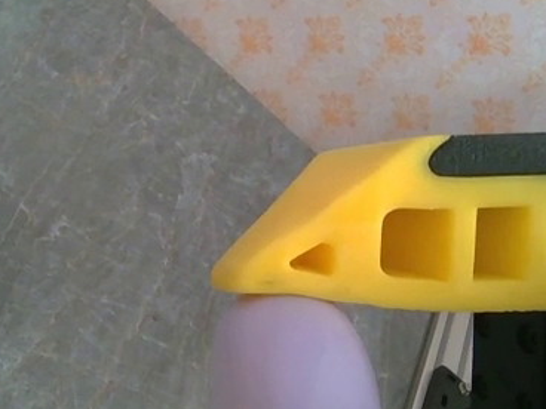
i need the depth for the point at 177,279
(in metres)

roughly 0.485 m

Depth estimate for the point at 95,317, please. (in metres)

roughly 0.420 m

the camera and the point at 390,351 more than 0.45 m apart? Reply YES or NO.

YES

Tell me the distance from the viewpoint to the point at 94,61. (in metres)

roughly 0.600 m

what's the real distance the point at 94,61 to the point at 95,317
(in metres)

roughly 0.297 m

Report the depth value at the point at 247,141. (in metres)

roughly 0.666 m

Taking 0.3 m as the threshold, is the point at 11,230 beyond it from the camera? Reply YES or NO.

YES

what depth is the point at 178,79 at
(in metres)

roughly 0.664 m

